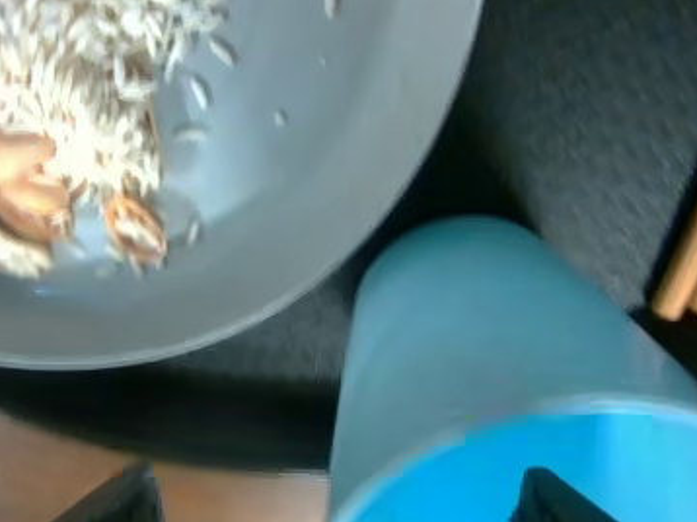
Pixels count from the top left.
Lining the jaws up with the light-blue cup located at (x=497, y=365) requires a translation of 2.4 centimetres to the right and 1.8 centimetres up.
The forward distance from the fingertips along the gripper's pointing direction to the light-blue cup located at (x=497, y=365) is 0.8 centimetres.
